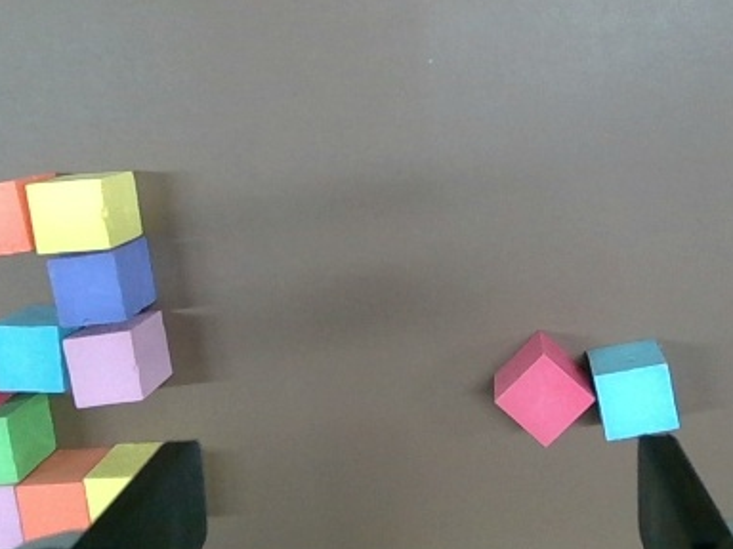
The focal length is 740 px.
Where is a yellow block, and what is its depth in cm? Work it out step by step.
Position in the image: (79, 212)
Endpoints: (79, 174), (89, 250)
Apparent span = √((89 - 79)² + (250 - 174)²) = 77 px
Physical span ≈ 6.2 cm
Depth = focal length · physical span / apparent span = 740 · 6.2 / 77 = 59.6 cm
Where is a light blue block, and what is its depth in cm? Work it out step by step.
Position in the image: (630, 374)
Endpoints: (598, 396), (673, 382)
Apparent span = √((673 - 598)² + (396 - 382)²) = 76 px
Physical span ≈ 6.2 cm
Depth = focal length · physical span / apparent span = 740 · 6.2 / 76 = 60.4 cm
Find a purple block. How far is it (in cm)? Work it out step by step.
Position in the image: (117, 361)
Endpoints: (111, 324), (126, 401)
Apparent span = √((126 - 111)² + (401 - 324)²) = 78 px
Physical span ≈ 6.6 cm
Depth = focal length · physical span / apparent span = 740 · 6.6 / 78 = 62.6 cm
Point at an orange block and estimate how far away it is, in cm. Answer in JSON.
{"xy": [54, 508], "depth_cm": 62.8}
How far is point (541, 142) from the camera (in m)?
0.63
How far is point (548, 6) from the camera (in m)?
0.62
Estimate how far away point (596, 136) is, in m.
0.63
